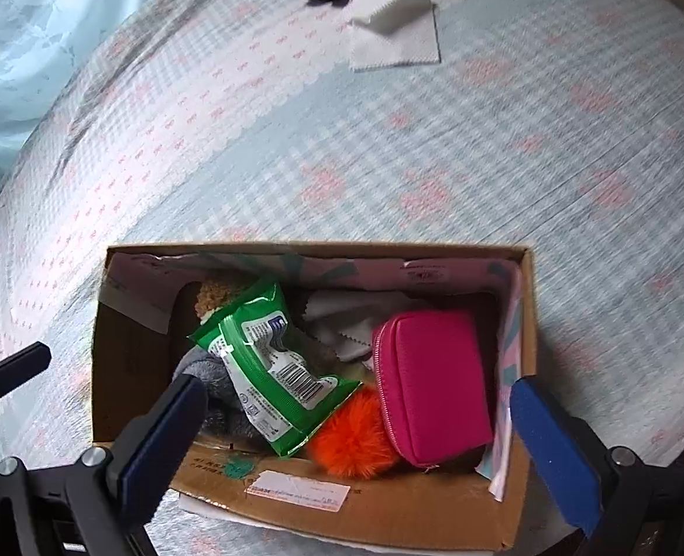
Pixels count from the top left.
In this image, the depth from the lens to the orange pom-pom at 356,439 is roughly 209 mm.
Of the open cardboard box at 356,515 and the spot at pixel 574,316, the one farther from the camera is the spot at pixel 574,316.
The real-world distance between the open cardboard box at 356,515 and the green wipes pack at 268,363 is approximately 108 mm.
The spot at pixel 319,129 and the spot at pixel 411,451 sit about 295 mm from each other.
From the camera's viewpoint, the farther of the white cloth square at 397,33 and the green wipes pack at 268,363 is the white cloth square.
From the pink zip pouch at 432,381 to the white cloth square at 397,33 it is 355 mm.
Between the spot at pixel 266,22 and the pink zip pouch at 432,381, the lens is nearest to the pink zip pouch at 432,381.
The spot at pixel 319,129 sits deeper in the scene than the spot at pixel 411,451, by 139 mm.
